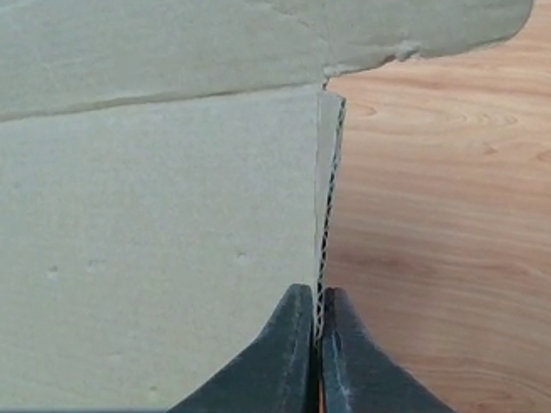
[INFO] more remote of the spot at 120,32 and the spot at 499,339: the spot at 499,339
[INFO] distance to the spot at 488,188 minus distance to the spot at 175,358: 19.0 centimetres
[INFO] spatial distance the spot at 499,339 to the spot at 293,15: 22.2 centimetres
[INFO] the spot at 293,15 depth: 17.0 centimetres
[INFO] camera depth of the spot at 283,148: 17.7 centimetres
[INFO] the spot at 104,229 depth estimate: 21.6 centimetres
